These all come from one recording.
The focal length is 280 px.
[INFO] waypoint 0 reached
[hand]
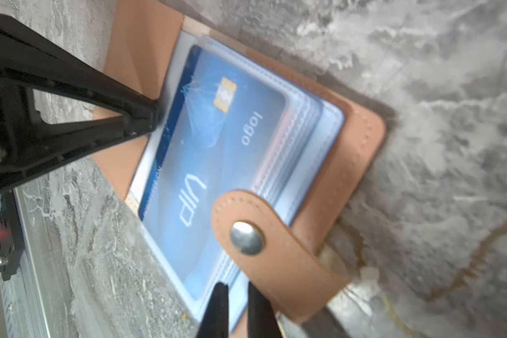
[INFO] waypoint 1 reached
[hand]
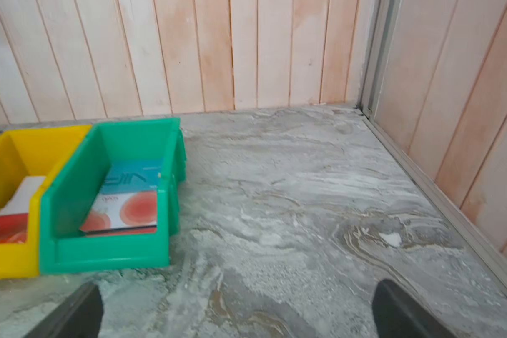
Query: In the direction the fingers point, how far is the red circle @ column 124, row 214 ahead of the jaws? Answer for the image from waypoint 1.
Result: about 193 mm
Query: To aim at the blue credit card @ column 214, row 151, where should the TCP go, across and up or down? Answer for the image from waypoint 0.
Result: 7 mm to the left, then 33 mm up
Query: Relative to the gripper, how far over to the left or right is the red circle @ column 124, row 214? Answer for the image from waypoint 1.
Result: 126 mm to the left
